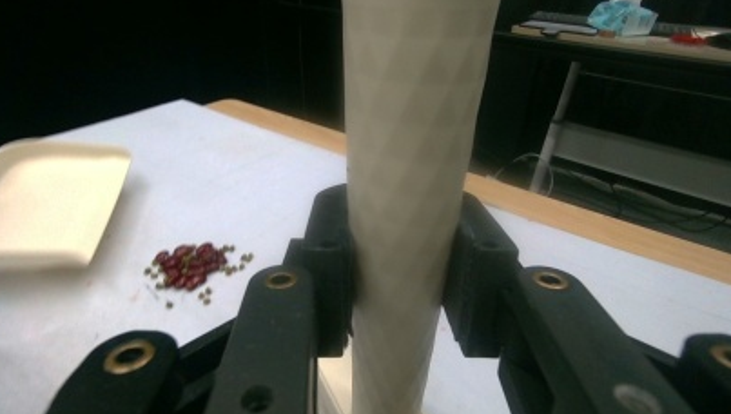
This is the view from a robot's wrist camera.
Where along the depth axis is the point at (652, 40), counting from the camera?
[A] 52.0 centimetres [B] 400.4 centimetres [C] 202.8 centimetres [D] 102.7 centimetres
D
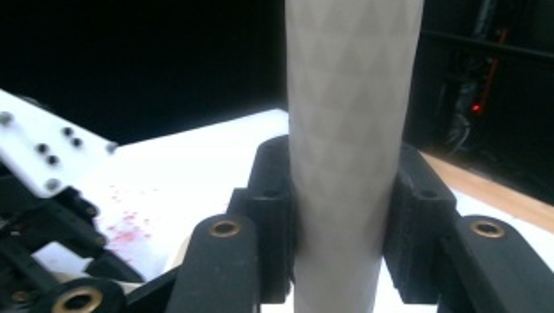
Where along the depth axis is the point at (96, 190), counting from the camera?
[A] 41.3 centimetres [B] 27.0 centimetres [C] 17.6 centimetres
A
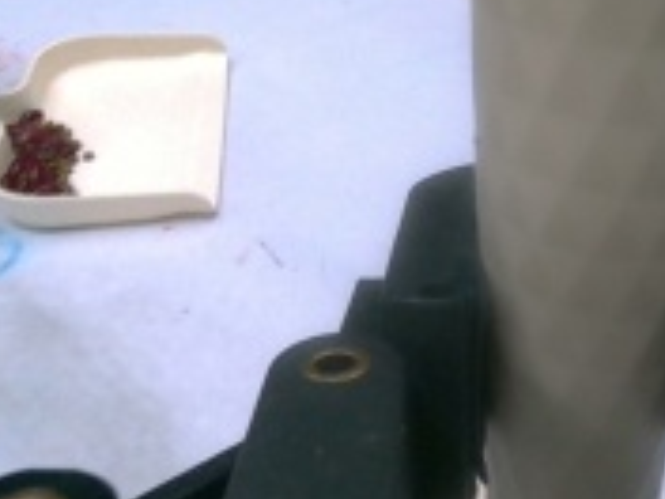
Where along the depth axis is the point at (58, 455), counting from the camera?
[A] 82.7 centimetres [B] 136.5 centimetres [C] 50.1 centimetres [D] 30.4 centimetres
D
